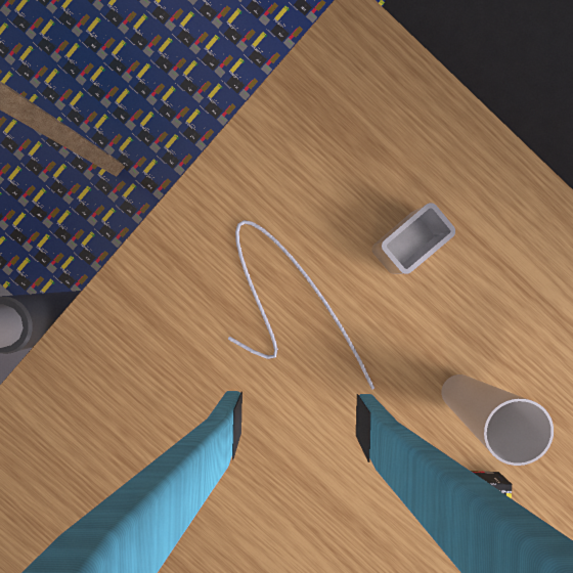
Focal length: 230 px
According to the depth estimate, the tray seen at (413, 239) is 14.2 inches from the camera.
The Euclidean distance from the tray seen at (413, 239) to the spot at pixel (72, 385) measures 23.4 inches.
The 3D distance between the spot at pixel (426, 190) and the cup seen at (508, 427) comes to 13.9 inches.
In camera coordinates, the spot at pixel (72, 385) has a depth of 15.0 inches.
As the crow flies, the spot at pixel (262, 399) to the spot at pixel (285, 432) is 2.6 inches.
